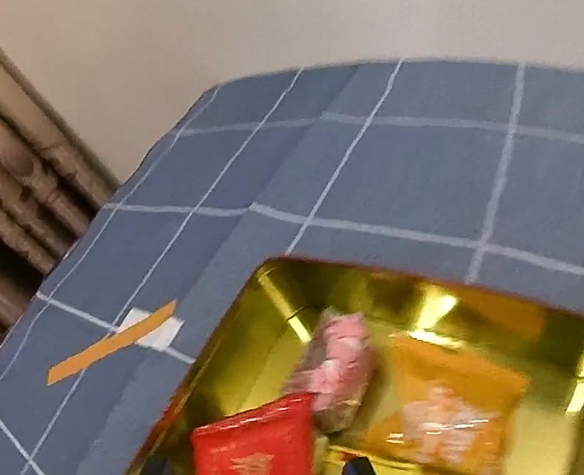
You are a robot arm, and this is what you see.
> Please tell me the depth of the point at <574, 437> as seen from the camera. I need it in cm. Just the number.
15.5
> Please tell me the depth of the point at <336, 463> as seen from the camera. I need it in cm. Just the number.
16.4
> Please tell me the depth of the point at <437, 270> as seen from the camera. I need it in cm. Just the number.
24.9
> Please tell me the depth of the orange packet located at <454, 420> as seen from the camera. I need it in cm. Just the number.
15.4
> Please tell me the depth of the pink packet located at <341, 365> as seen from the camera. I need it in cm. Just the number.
19.3
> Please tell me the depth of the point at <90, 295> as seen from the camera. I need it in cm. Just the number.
37.8
